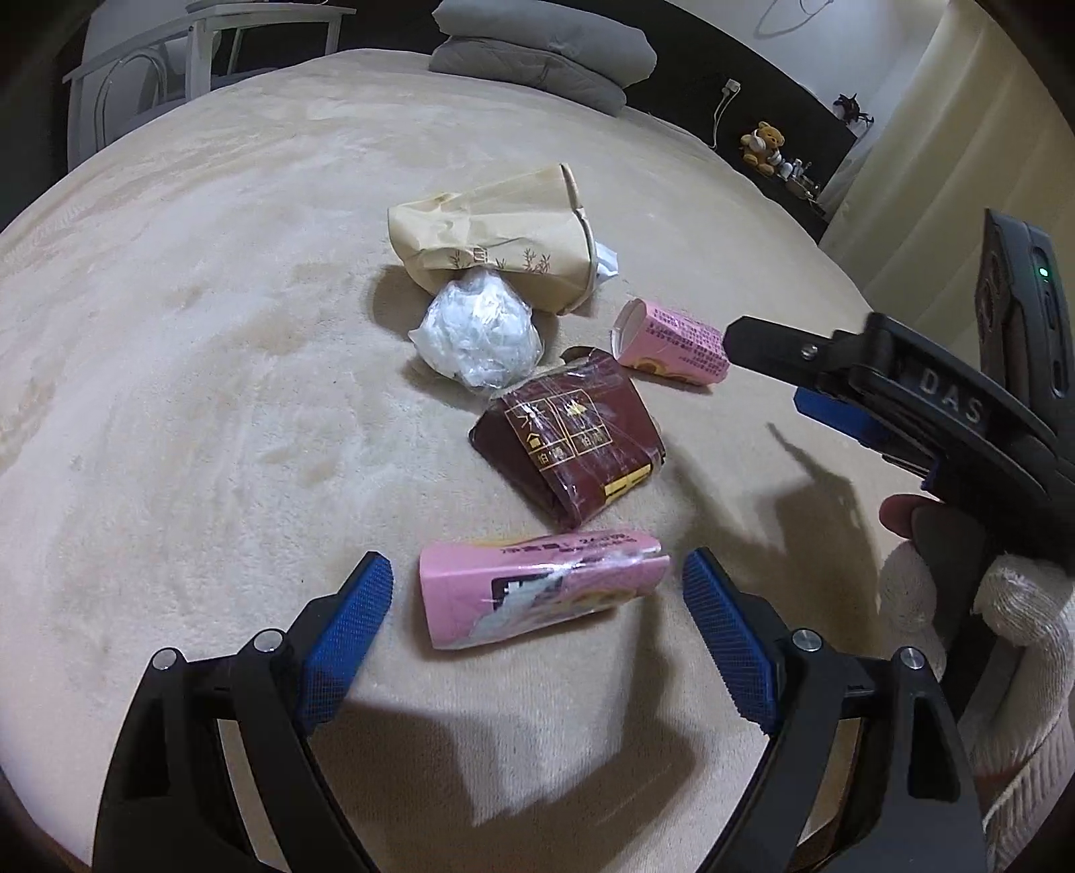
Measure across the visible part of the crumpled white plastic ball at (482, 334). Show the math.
Physical size: about 4.3 cm
Endpoints: (442, 376), (520, 297)
Size in the image = sqrt((520 - 442)^2 + (376 - 297)^2) = 111 px
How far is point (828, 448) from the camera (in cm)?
23.3
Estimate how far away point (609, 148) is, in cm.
51.5
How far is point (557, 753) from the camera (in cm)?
10.0
